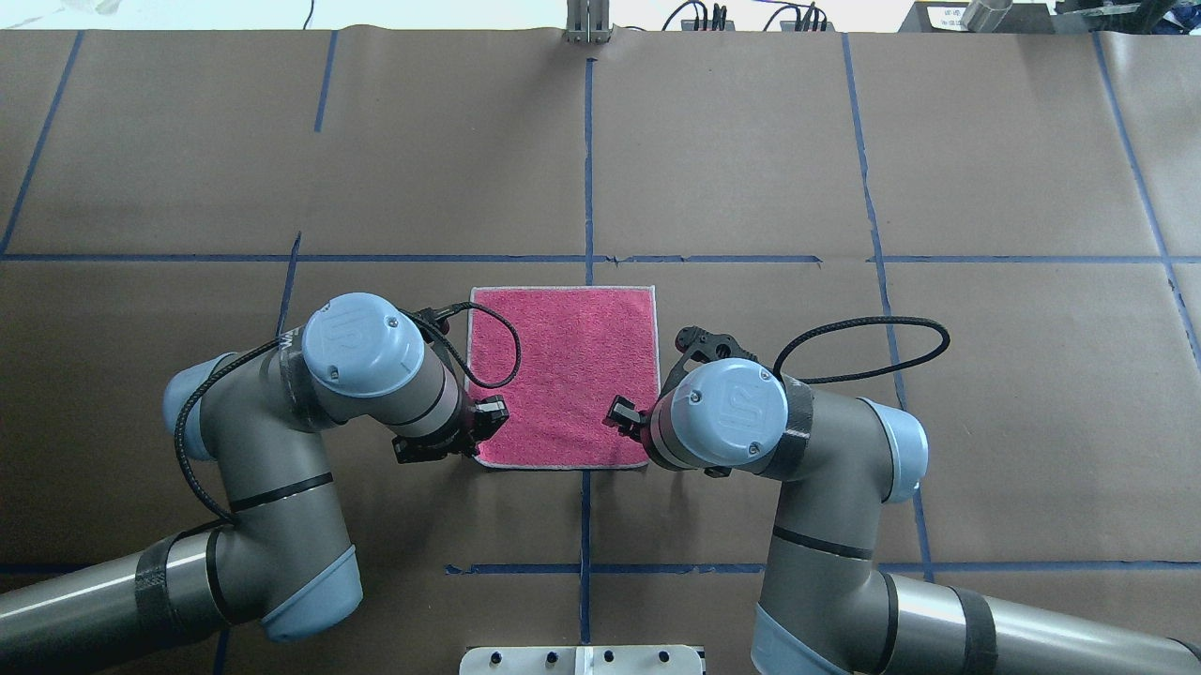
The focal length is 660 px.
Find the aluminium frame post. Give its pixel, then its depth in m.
(587, 22), 0.992 m
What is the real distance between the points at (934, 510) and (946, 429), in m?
0.10
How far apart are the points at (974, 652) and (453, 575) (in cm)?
52.6
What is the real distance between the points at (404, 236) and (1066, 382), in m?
0.89
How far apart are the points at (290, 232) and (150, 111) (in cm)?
31.9
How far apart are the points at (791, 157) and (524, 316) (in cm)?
45.9
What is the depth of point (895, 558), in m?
0.76
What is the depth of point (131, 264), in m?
0.89
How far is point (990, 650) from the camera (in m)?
0.46
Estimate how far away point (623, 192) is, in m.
0.94
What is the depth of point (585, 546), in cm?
76.6
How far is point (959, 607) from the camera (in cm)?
47.6
